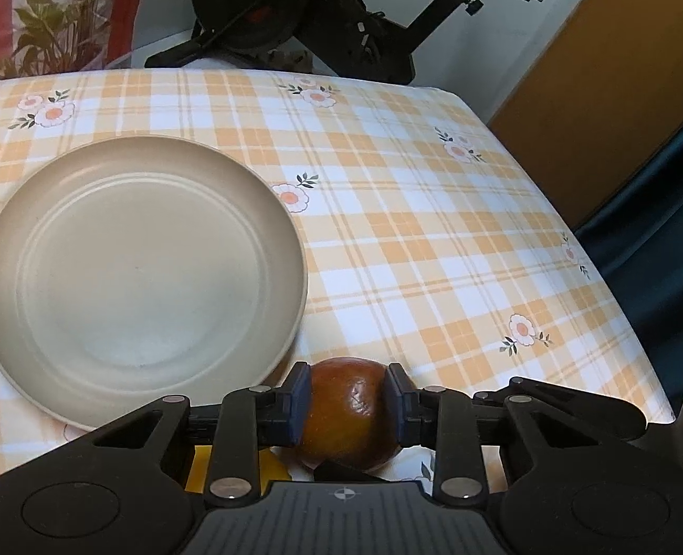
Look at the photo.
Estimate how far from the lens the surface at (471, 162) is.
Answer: 42.9 cm
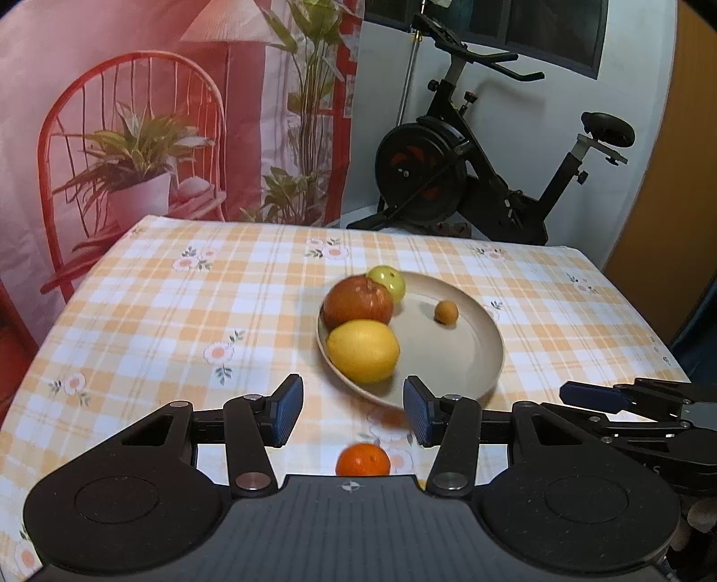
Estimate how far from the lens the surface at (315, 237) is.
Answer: 50.5 cm
